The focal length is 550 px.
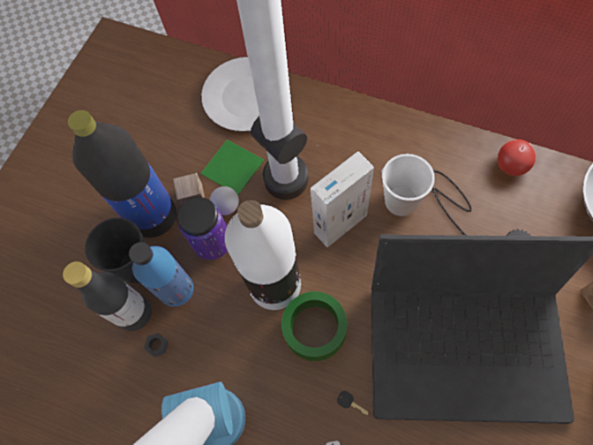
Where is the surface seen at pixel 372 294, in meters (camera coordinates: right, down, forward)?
(0.128, 0.120, 0.907)

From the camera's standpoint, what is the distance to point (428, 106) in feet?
4.324

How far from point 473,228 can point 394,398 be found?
328 millimetres

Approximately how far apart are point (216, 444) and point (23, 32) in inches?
73.53

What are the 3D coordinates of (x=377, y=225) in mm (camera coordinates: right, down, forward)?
(144, 5, 967)

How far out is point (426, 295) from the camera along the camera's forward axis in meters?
0.901

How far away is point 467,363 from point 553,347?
0.464 feet

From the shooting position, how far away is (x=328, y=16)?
3.857 feet

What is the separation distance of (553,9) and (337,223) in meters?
0.538

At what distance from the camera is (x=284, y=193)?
96.9cm

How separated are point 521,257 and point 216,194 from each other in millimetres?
506

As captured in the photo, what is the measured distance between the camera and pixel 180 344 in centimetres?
90.7

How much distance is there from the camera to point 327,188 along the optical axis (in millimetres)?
797

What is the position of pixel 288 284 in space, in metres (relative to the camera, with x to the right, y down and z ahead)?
(-0.012, 0.094, 0.824)

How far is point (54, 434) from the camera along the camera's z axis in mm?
865

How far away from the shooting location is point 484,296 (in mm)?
894

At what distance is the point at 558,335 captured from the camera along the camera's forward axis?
0.863 meters
